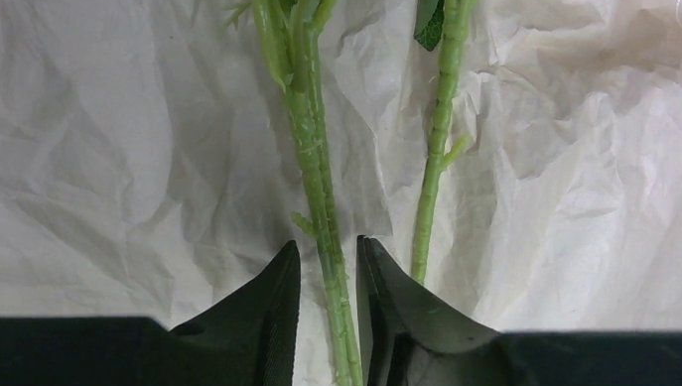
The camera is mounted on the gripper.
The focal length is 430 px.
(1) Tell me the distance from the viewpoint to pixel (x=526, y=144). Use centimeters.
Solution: approx. 15.2 centimeters
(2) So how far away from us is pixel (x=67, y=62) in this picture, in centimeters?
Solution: approx. 9.5 centimeters
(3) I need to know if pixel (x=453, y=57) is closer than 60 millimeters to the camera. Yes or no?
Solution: no
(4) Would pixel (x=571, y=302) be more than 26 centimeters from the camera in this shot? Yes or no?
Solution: no
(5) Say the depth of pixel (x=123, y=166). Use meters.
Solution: approx. 0.109 meters
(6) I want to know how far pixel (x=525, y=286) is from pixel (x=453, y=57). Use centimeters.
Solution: approx. 10.5 centimeters
